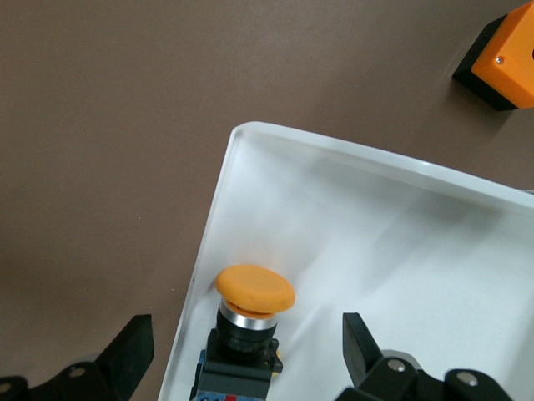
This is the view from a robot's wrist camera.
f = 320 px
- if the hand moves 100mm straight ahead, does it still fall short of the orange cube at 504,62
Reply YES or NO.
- YES.
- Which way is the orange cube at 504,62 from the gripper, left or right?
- That's right.
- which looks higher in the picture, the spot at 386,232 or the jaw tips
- In the picture, the spot at 386,232 appears higher than the jaw tips.
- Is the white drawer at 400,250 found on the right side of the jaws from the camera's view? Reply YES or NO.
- YES.
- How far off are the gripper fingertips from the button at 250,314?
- approx 1.7cm
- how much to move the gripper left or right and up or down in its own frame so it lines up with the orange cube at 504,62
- Shift 24.4cm right and 17.8cm up.
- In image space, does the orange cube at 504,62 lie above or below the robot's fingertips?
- In the photo, the orange cube at 504,62 is above the robot's fingertips.
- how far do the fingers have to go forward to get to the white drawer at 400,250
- About 1.2cm, forward only.
